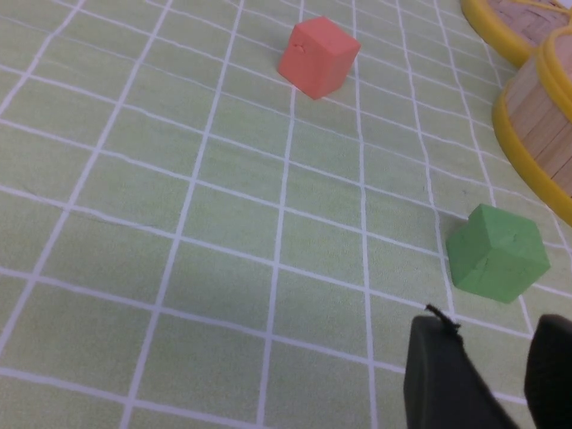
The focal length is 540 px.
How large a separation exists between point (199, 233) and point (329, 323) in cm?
7.3

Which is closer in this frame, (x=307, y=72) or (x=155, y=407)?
(x=155, y=407)

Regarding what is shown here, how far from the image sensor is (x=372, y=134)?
36.3cm

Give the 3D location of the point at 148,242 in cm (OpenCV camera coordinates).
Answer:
(-6.1, 1.3, 23.9)

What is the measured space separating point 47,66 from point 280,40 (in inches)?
6.84

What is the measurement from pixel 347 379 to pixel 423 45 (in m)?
0.356

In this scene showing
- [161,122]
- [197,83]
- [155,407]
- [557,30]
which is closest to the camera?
[155,407]

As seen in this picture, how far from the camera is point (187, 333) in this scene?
0.216 meters

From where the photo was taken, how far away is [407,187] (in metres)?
0.338

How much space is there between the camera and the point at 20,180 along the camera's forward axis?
237mm

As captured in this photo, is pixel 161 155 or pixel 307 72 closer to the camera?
pixel 161 155

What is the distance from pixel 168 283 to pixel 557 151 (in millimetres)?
287

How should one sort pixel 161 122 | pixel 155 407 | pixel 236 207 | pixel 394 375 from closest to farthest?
pixel 155 407
pixel 394 375
pixel 236 207
pixel 161 122

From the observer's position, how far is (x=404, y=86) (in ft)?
1.394

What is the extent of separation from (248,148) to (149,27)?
115mm

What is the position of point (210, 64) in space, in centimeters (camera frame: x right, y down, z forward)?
(-4.9, -9.7, 34.8)

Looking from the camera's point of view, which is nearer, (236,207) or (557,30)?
(236,207)

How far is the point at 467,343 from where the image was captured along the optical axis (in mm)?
269

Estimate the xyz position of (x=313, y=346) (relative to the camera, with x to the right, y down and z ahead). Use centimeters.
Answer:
(1.2, 5.8, 23.4)

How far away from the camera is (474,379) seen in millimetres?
86

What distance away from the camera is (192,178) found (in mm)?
275

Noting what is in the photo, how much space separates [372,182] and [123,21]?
18.7cm

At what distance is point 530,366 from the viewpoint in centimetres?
11.7
